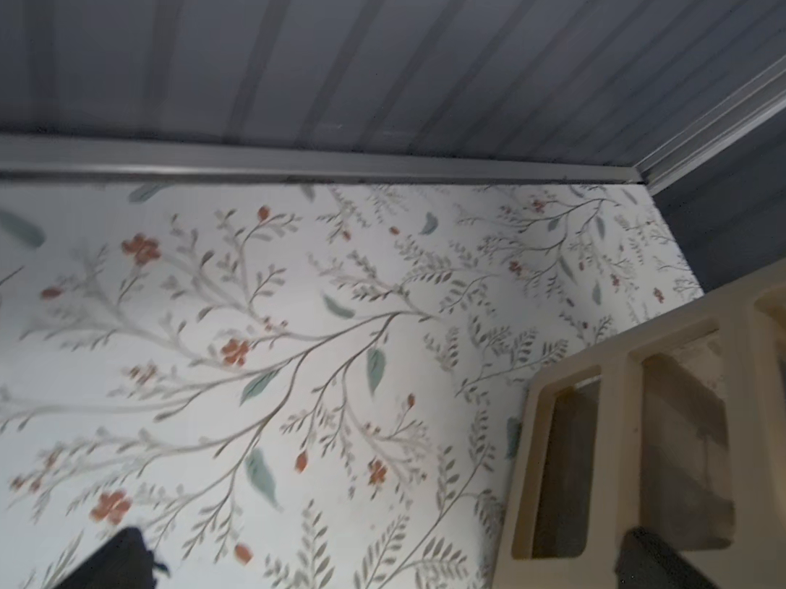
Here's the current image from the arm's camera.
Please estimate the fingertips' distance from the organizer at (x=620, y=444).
The Euclidean distance from the gripper fingertips to the organizer at (x=620, y=444) is 21.7cm.
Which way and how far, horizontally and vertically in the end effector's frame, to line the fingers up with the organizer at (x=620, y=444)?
In the gripper frame, pointing the fingers straight at the organizer at (x=620, y=444) calls for a shift of 13.0cm to the right and 10.9cm down.
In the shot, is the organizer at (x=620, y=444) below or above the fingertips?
In the shot, the organizer at (x=620, y=444) is above the fingertips.
